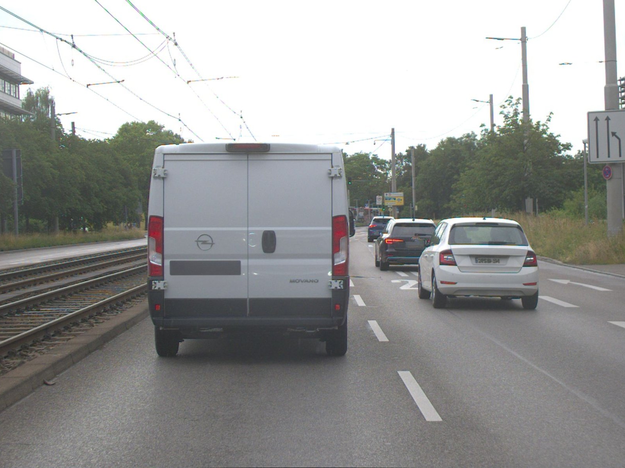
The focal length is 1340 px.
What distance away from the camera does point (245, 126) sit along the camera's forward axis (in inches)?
497

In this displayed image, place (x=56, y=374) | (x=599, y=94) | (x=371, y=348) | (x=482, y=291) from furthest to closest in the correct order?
1. (x=599, y=94)
2. (x=482, y=291)
3. (x=371, y=348)
4. (x=56, y=374)

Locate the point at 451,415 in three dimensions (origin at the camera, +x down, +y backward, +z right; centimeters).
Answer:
(137, -1012, 105)

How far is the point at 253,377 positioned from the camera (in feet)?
40.6

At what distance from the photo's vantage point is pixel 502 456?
8.39 meters

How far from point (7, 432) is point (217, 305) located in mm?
3647

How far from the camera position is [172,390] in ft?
37.4

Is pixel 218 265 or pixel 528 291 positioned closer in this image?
pixel 218 265

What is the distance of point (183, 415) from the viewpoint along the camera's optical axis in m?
9.94

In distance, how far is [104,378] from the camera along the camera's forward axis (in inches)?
486

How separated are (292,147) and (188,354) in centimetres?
217

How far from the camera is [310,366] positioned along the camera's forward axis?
13.2m

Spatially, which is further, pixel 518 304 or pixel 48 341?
pixel 518 304

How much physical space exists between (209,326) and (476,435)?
13.4 ft

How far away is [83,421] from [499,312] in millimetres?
11323

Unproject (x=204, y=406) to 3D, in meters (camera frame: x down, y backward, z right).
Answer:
(1.36, -10.61, -0.86)

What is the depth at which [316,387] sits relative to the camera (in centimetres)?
1194

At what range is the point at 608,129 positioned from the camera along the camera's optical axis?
41.2m

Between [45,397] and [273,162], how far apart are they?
125 inches

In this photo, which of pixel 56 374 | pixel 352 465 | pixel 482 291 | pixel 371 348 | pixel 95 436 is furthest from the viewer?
pixel 482 291

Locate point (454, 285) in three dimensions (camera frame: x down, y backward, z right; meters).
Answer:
(0.76, -19.94, 2.12)

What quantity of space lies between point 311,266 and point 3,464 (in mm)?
4987

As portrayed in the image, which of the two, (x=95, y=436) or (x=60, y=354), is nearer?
(x=95, y=436)
